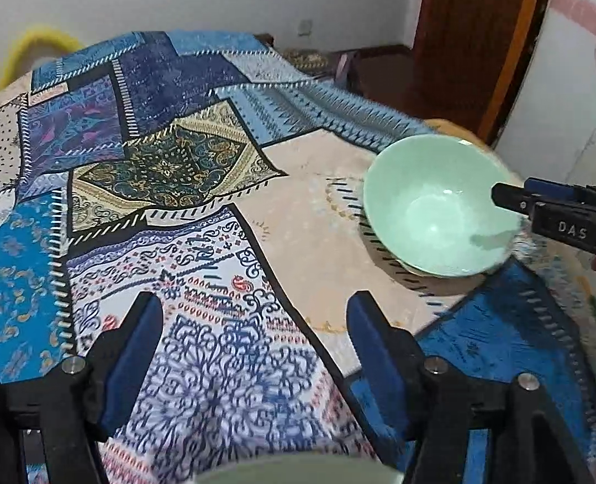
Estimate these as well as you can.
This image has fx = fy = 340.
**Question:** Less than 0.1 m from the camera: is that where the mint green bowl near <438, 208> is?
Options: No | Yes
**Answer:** No

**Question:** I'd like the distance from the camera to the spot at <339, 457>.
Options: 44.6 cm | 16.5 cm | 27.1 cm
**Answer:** 16.5 cm

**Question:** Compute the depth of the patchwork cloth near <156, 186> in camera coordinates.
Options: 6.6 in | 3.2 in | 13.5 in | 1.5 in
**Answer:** 13.5 in

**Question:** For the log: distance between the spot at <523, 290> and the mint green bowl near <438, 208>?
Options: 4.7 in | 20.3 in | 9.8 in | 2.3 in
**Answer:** 4.7 in

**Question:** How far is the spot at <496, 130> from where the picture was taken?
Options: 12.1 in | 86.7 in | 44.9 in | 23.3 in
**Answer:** 44.9 in

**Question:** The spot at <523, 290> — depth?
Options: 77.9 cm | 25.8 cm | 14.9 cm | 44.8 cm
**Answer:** 25.8 cm

